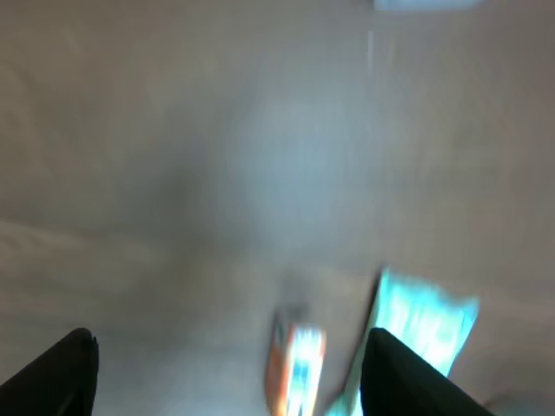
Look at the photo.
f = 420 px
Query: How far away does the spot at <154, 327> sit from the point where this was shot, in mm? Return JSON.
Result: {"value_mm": 328}
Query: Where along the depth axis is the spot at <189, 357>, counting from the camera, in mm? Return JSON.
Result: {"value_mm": 333}
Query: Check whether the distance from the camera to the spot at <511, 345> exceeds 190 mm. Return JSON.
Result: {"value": true}
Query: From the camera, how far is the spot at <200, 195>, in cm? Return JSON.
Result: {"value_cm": 32.7}
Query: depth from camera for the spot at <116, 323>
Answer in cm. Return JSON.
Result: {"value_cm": 32.3}
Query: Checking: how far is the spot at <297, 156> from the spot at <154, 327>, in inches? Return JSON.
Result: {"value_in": 7.0}
